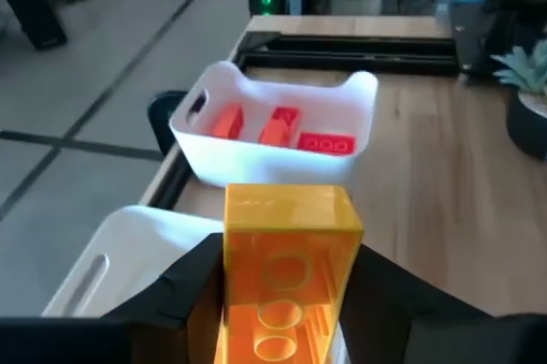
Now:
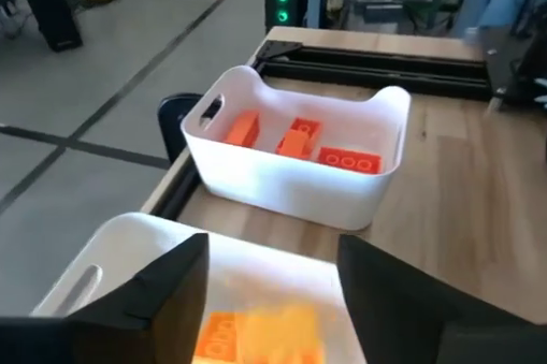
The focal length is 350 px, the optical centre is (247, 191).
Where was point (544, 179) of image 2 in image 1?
[506, 148]
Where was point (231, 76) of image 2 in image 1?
[213, 72]
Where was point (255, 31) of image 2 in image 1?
[239, 15]
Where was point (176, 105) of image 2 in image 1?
[164, 103]
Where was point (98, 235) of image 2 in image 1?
[103, 228]
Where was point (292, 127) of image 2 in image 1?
[273, 116]
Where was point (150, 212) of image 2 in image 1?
[148, 204]
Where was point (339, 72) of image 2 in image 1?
[316, 58]
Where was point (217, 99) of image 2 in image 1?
[202, 94]
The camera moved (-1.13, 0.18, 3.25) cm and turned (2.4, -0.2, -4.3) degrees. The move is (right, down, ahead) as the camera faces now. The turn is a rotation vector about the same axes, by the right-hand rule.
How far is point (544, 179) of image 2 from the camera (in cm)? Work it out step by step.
Same point in image 1: (506, 148)
Lens distortion: small
Corrected for the turn = (506, 148) rotated by (-2.4, 0.2, 4.3) degrees = (509, 182)
Parallax in x = 509 - 544 = -35 px
Pixels from centre = 509 - 247 = 262 px
Depth = (focal length * move right - pixels from centre * move ahead) / parallax = (350 * (-1.13) - 262 * 3.25) / (-35) = (-395.5 - 851.5) / (-35) = -1247 / (-35) = 35.6 cm
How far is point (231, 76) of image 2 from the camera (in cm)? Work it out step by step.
Same point in image 1: (213, 72)
Lens distortion: small
Corrected for the turn = (213, 72) rotated by (-2.4, 0.2, 4.3) degrees = (223, 86)
Parallax in y = 86 - 76 = 10 px
Pixels from centre = 86 - 191 = -105 px
Depth = (focal length * move down - pixels from centre * move ahead) / parallax = (350 * 0.18 - (-105) * 3.25) / 10 = (63 - (-341.25)) / 10 = 404.25 / 10 = 40.4 cm
